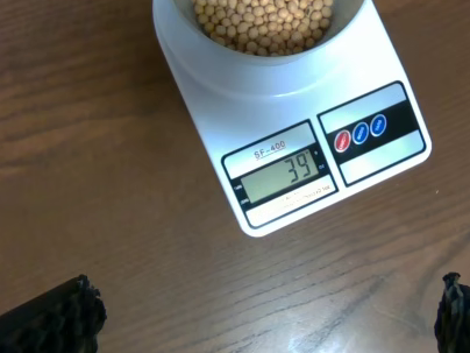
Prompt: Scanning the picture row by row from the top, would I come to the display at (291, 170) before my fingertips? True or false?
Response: True

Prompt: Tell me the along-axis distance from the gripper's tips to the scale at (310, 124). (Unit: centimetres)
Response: About 18.0 centimetres

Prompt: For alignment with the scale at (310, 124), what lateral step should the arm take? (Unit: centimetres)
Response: Right: 2.6 centimetres

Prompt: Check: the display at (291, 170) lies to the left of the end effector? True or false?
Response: False

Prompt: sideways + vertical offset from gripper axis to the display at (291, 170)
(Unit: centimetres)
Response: Right: 1.3 centimetres and down: 4.2 centimetres

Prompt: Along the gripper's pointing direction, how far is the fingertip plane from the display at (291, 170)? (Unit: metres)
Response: About 0.166 metres

